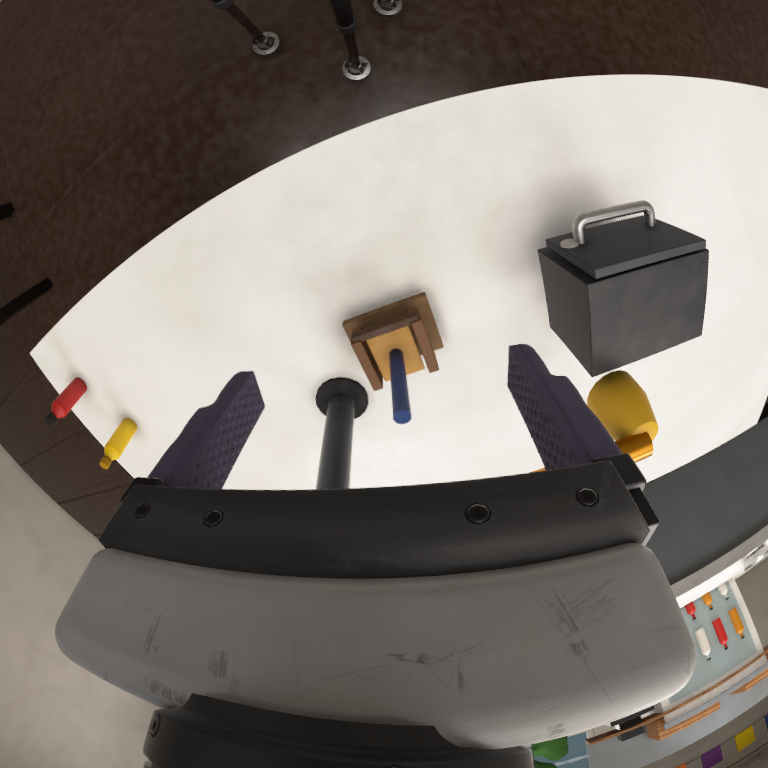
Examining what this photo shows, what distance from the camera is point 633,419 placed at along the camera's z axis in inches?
13.99

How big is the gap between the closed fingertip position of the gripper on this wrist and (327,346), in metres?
0.465

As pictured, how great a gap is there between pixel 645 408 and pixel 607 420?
0.174ft

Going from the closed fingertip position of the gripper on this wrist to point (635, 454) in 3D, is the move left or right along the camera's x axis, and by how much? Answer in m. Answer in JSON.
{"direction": "right", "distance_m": 0.294}

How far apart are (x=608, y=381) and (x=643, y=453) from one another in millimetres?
108

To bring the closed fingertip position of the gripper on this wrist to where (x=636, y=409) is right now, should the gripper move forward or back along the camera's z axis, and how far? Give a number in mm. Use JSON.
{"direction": "forward", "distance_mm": 206}

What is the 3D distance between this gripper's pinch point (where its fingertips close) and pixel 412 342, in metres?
0.366

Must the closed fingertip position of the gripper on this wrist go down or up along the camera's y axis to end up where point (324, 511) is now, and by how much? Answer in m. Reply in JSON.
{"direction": "down", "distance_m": 0.026}

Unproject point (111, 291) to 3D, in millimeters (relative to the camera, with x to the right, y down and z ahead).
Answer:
(-508, -172, 515)

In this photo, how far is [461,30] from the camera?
76.7 cm

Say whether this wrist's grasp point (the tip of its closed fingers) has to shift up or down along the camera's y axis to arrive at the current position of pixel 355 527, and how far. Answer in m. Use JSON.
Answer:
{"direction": "down", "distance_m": 0.028}

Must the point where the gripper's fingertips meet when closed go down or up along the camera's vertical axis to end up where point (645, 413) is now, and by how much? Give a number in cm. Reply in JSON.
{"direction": "down", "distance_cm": 3.9}

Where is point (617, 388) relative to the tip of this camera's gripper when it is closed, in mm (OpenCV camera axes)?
(298, 9, 234)

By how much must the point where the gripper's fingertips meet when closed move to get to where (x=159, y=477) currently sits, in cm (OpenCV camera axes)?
(-6.7, 3.2, -6.0)

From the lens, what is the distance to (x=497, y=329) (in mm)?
591

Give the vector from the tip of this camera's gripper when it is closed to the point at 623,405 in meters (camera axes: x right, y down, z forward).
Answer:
(0.296, 0.029, 0.218)

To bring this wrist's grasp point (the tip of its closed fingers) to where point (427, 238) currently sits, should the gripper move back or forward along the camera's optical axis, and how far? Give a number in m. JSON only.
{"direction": "forward", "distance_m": 0.347}

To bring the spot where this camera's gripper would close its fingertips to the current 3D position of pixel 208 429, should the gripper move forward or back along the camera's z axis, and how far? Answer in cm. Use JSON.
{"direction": "back", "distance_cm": 3.8}

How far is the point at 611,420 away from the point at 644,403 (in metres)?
0.049

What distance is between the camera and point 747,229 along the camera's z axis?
17.07 inches
